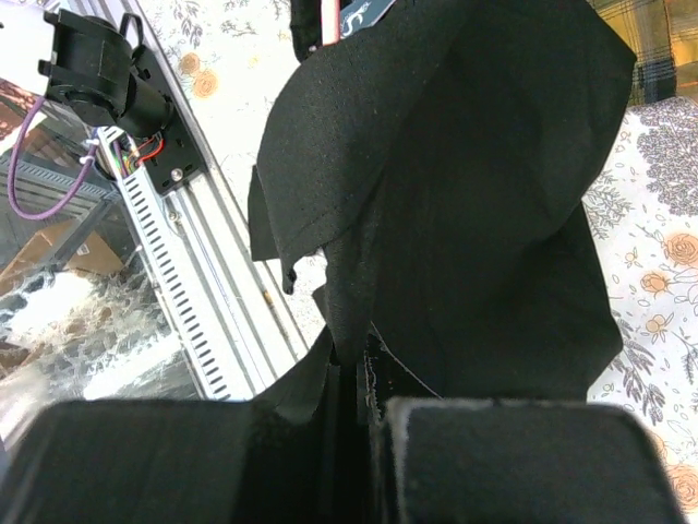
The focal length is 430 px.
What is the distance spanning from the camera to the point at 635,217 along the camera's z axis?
1.274ft

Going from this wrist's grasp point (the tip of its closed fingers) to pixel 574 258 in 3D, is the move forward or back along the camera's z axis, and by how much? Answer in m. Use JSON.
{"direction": "forward", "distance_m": 0.235}

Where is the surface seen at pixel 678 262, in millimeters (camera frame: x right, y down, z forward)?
(290, -4, 376)

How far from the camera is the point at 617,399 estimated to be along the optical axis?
377 millimetres

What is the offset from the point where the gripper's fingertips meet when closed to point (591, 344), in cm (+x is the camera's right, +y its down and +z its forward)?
(20.5, 4.8, 21.3)

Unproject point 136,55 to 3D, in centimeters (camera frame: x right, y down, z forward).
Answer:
(-27.7, -27.2, 54.2)

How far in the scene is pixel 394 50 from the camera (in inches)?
3.87

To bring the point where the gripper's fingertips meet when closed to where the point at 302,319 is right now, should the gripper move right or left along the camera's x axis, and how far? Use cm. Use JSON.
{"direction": "left", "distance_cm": 5.3}

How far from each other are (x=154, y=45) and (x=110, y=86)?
18.1 cm

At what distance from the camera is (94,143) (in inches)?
21.73

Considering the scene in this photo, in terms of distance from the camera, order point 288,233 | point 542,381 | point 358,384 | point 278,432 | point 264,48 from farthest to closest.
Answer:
point 264,48, point 542,381, point 288,233, point 358,384, point 278,432

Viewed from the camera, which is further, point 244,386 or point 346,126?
point 244,386

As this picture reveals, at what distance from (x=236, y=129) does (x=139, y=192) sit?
14.9 centimetres

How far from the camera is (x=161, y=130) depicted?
0.518 metres

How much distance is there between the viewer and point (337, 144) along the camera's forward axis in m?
0.096

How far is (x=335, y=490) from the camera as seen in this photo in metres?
0.065

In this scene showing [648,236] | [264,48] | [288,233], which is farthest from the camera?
[264,48]

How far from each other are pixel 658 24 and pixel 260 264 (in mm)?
423

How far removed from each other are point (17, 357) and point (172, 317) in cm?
24.2

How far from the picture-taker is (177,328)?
49.6 cm

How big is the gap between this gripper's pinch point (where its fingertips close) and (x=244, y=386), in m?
0.356

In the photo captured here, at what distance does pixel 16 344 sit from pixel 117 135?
30.4 centimetres

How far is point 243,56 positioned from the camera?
513 mm

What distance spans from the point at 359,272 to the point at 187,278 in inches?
17.34

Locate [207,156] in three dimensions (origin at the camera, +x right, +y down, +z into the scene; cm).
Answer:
(-17.4, -13.3, 51.1)

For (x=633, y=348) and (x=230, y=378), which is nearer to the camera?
(x=633, y=348)

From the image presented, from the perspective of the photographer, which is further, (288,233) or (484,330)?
(484,330)
